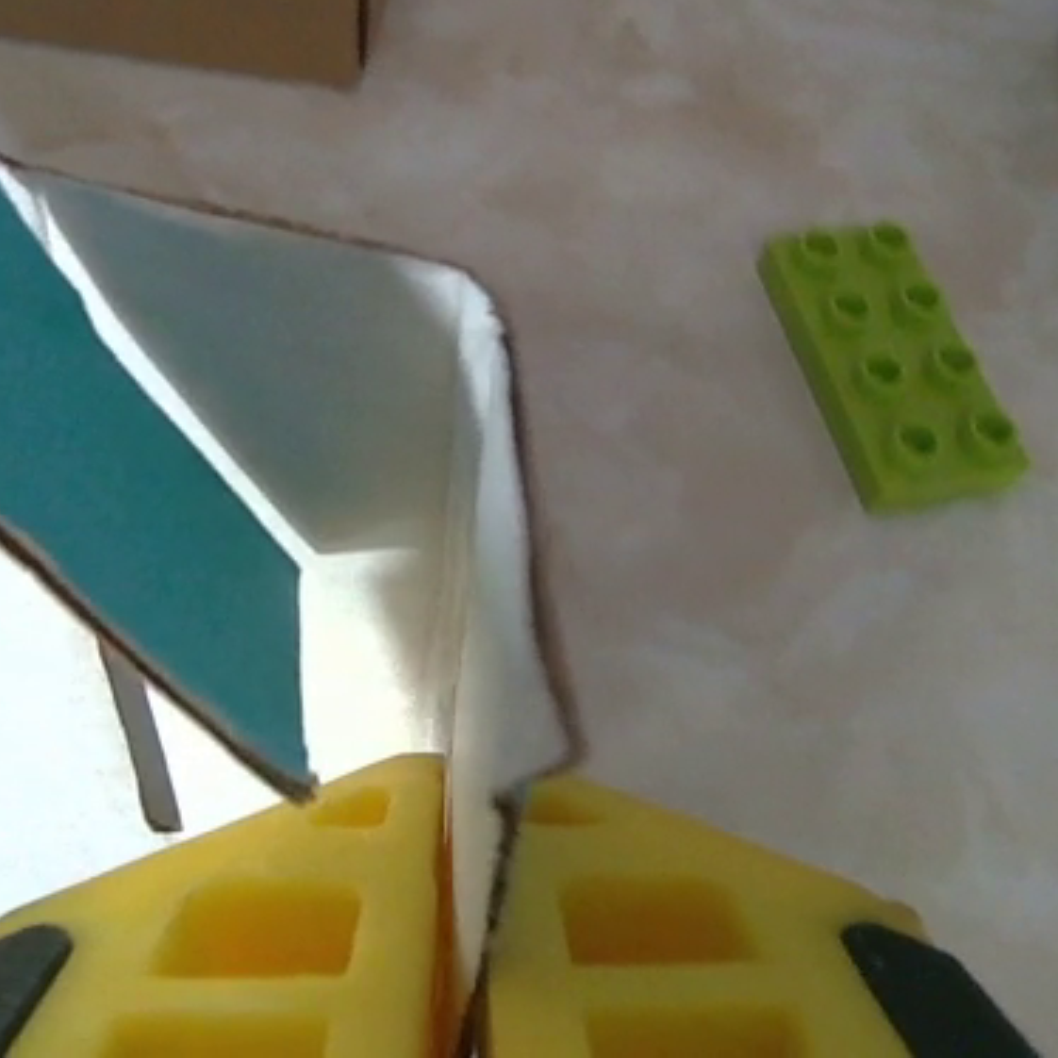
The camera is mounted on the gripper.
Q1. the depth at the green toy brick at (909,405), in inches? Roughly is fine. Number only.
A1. 8

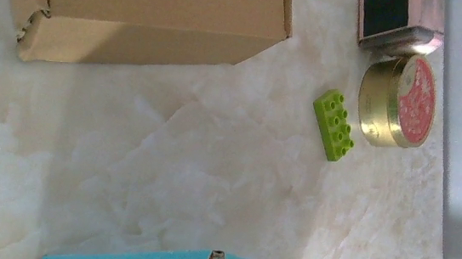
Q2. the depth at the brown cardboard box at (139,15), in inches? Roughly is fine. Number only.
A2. 6

